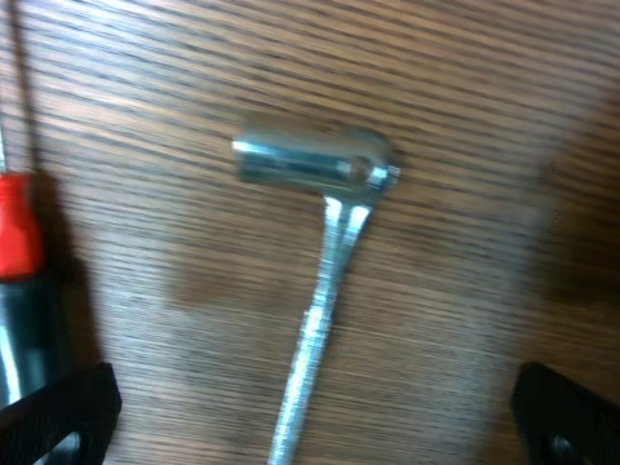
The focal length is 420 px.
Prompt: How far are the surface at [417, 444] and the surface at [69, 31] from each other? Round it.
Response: About 15 cm apart.

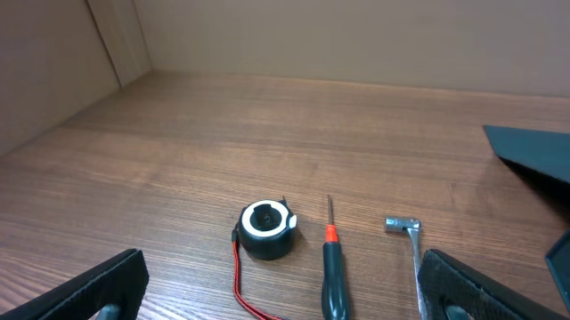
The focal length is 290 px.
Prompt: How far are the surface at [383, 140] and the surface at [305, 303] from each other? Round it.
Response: About 27 cm apart.

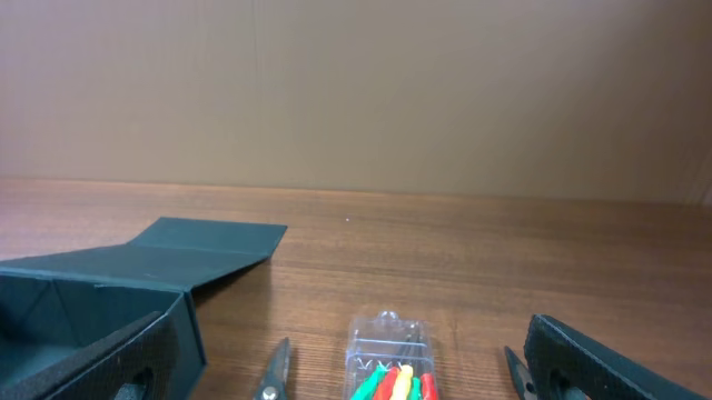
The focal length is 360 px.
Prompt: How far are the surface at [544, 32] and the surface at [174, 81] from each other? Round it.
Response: About 58 cm apart.

